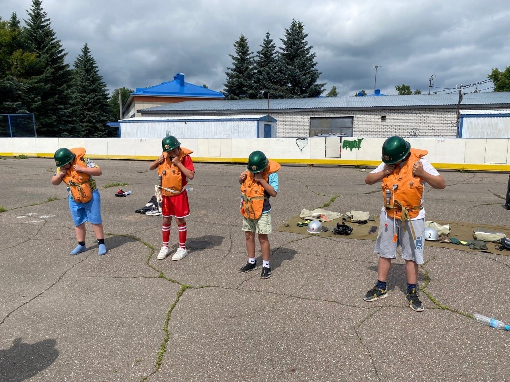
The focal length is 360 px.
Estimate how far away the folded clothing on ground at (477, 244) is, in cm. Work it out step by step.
Endpoints: (467, 244), (487, 246)
Real span: about 29.9 cm
Span in pixels = sqrt((487 - 467)^2 + (246 - 244)^2) = 20 px
Depth = focal length * real span / span in pixels = 360 * 29.9 / 20 = 538.2 cm
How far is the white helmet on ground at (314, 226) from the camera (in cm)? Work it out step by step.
Endpoints: (306, 228), (323, 228)
Real span: about 29.9 cm
Span in pixels = 323 - 306 = 17 px
Depth = focal length * real span / span in pixels = 360 * 29.9 / 17 = 633.2 cm
